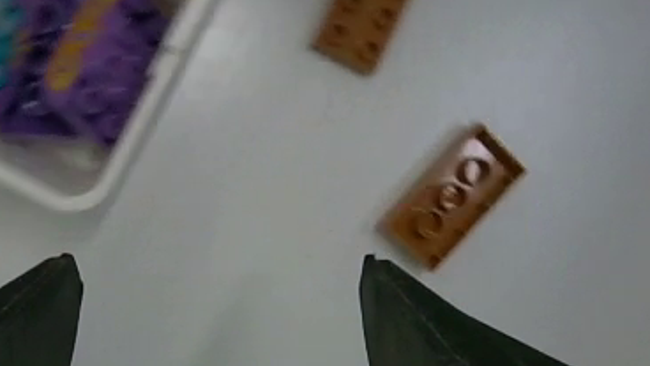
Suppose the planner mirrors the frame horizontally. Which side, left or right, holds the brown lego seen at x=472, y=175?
Left

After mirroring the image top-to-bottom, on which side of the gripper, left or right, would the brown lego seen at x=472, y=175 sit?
Right

